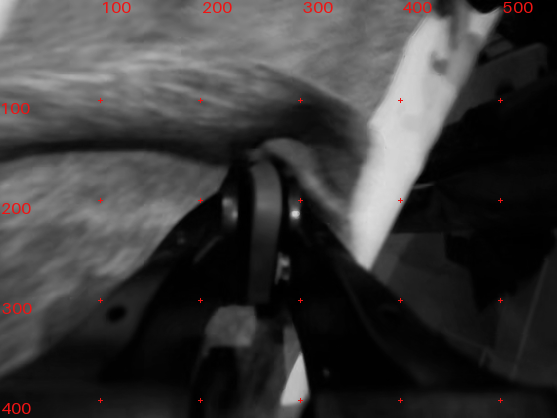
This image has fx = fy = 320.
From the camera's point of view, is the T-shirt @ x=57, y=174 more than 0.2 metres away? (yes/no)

no

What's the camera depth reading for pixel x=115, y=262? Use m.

0.109 metres

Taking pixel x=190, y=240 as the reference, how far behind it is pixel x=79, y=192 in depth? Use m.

0.021 metres

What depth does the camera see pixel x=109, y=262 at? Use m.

0.108 metres

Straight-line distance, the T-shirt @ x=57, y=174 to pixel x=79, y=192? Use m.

0.009 metres

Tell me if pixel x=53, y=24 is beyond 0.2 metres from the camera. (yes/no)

no

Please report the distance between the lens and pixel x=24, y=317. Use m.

0.095 metres

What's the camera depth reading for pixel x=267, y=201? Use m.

0.096 metres

